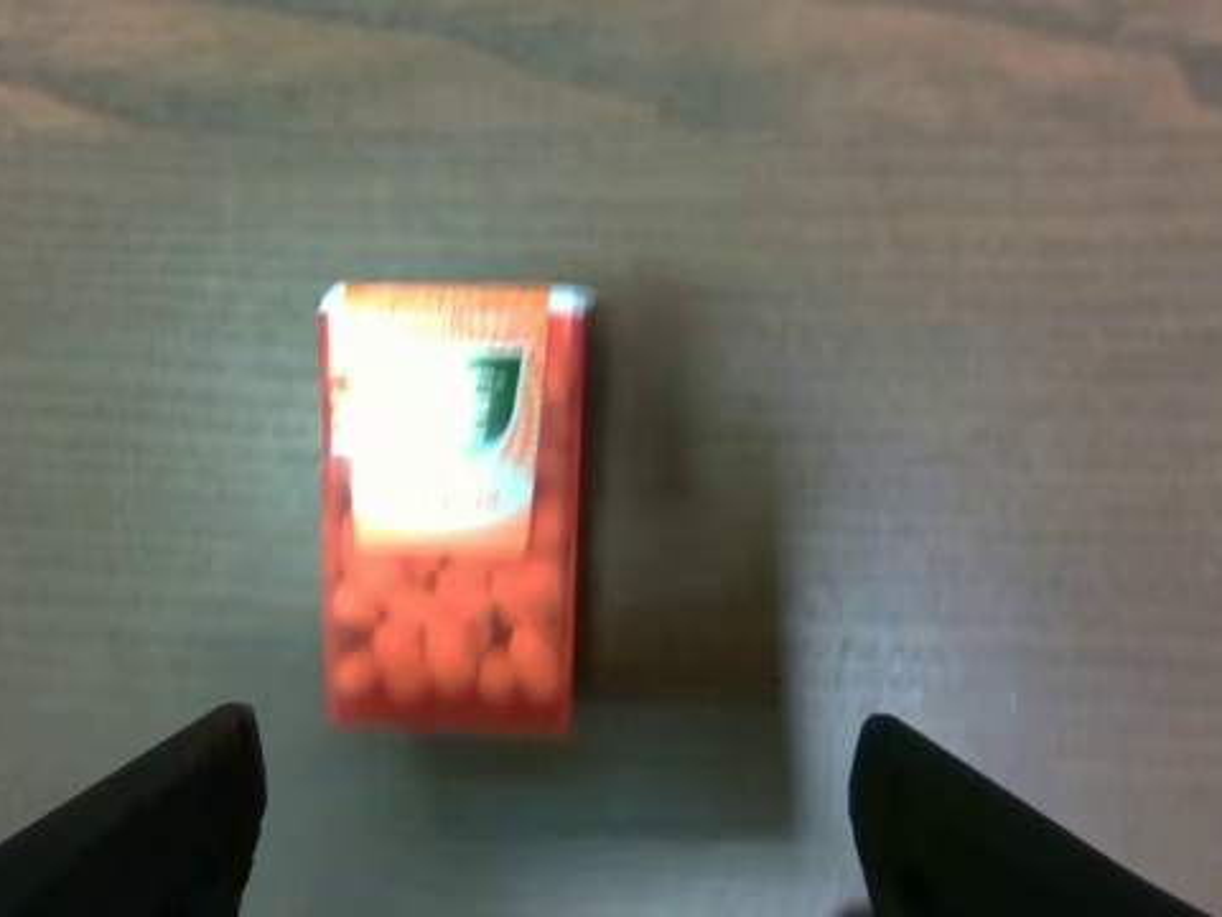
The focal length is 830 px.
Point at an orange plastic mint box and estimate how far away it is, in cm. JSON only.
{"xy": [451, 357], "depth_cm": 11.6}
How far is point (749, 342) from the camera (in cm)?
13.0
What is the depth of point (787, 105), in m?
0.129
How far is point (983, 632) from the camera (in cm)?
13.0
